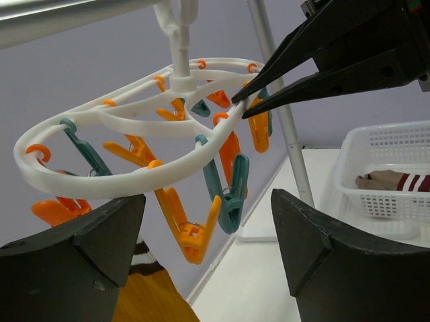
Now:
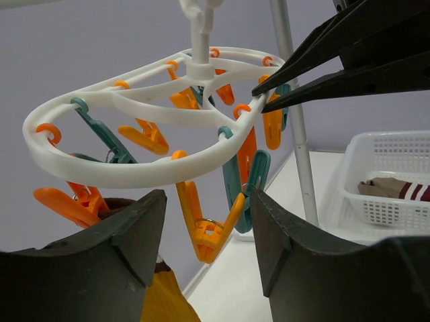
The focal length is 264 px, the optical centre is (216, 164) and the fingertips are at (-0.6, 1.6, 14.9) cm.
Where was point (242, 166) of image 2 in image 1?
[226, 171]
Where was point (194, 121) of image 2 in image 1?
[173, 132]
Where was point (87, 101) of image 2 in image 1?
[75, 121]
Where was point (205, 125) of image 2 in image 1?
[184, 135]
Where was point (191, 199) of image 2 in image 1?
[173, 205]
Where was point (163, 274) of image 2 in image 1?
[158, 275]
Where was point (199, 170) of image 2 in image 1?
[175, 177]
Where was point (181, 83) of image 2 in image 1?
[165, 97]
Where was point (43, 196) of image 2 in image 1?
[41, 210]
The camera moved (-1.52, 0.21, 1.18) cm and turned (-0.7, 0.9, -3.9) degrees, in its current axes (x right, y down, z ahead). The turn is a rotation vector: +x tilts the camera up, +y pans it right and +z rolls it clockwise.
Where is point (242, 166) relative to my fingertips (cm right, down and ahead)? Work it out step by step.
Match in image 1: (226, 171)
Lens distortion: small
With the camera's turn undone = (226, 171) rotated by (0.7, -0.9, 3.9) degrees = (221, 168)
Disparity in x = 221 - 242 = -21 px
Pixels from centre = 221 - 216 = 5 px
Depth = (focal length × move right - pixels from centre × move ahead) / disparity = (264 × (-1.52) - 5 × 1.18) / (-21) = (-401.28 - 5.9) / (-21) = -407.18 / (-21) = 19.4 cm
Right of the camera = (x - centre x) × depth / focal length = (242 - 216) × 19.4 / 264 = 1.9 cm
Down from the camera = (y - centre y) × depth / focal length = (166 - 164) × 19.4 / 264 = 0.1 cm
Offset = (right, down, depth) - fingertips = (1.9, 0.1, 19.4) - (-0.6, 1.6, 14.9) = (2.5, -1.5, 4.5) cm
Between the fingers? no
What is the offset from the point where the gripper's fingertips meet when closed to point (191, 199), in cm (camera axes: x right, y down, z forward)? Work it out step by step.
Match in image 1: (173, 205)
Lens distortion: small
With the camera's turn undone = (173, 205) rotated by (0.7, -0.9, 3.9) degrees = (166, 199)
Disparity in x = 166 - 191 = -25 px
Pixels from centre = 166 - 216 = -50 px
Depth = (focal length × move right - pixels from centre × move ahead) / disparity = (264 × (-1.52) - (-50) × 1.18) / (-25) = (-401.28 - (-59)) / (-25) = -342.28 / (-25) = 13.7 cm
Right of the camera = (x - centre x) × depth / focal length = (191 - 216) × 13.7 / 264 = -1.3 cm
Down from the camera = (y - centre y) × depth / focal length = (199 - 164) × 13.7 / 264 = 1.8 cm
Offset = (right, down, depth) - fingertips = (-1.3, 1.8, 13.7) - (-0.6, 1.6, 14.9) = (-0.7, 0.2, -1.2) cm
Between the fingers? yes
